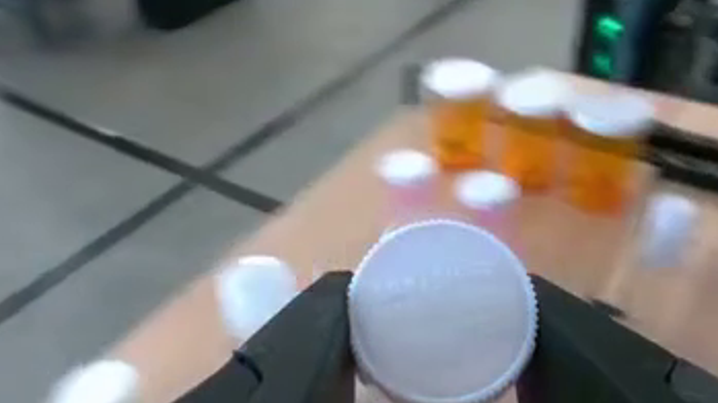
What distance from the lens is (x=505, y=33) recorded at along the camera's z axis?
10.273 ft

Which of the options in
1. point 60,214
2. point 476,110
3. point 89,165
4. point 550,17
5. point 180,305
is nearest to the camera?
point 180,305

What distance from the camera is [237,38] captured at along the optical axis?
129.62 inches

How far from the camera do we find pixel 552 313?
88 mm

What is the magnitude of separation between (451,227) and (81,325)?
6.097ft

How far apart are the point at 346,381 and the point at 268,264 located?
22.5 cm

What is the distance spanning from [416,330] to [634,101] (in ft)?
1.156

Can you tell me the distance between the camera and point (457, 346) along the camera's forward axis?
92mm

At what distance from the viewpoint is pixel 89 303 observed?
1.837 m

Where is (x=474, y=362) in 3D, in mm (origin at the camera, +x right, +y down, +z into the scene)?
(16, 22, 91)

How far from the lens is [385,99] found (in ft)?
8.773

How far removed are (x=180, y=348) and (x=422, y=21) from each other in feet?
10.329

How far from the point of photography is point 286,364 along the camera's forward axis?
0.073m

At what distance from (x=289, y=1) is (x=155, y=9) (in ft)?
2.363

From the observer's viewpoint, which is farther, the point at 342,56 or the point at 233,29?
the point at 233,29

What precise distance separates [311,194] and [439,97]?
0.107 metres

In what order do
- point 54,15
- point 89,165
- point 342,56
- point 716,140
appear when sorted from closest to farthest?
point 716,140 < point 89,165 < point 342,56 < point 54,15

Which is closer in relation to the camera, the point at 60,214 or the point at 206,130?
the point at 60,214

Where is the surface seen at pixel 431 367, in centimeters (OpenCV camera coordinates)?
(1.0, 2.3, 9.1)

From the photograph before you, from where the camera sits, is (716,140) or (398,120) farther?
(716,140)

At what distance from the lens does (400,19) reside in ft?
11.015

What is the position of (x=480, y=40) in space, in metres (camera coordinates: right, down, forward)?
(0.568, -0.754, 3.083)

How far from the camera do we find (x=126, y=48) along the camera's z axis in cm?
328.6
